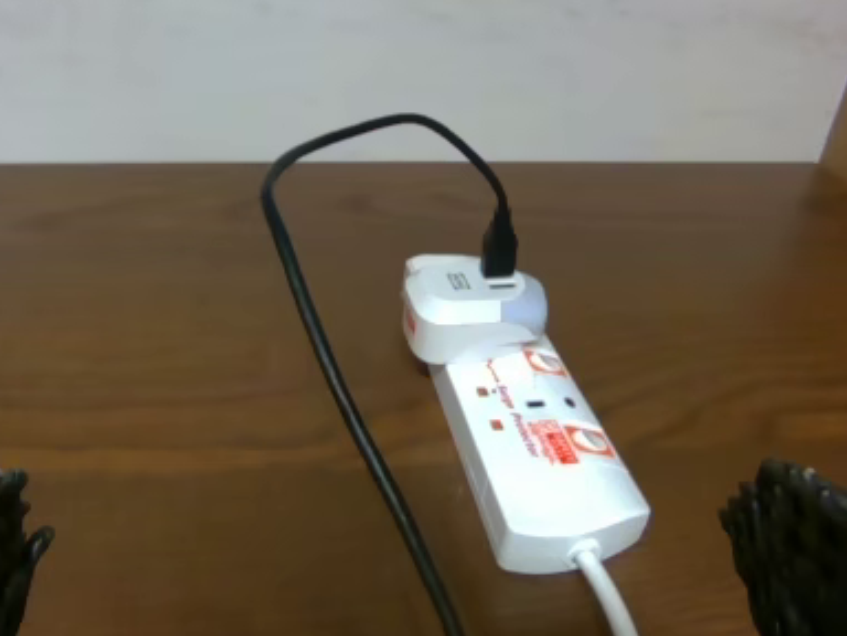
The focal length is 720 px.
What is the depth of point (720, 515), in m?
0.309
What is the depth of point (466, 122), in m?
0.625
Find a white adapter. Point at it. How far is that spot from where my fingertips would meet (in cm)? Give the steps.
Where the fingertips would meet: pixel (364, 538), depth ≈ 9.5 cm
White adapter: pixel (561, 502), depth ≈ 28.0 cm
Forward = object depth − fingertip depth = 28.0 − 9.5 = 18.5 cm
Right of the fingertips ≈ 7.7 cm
Down from the fingertips ≈ 5.4 cm
Distance = √(forward² + right² + down²) = √(18.5² + 7.7² + 5.4²) = 20.8 cm
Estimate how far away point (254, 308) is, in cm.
42.3
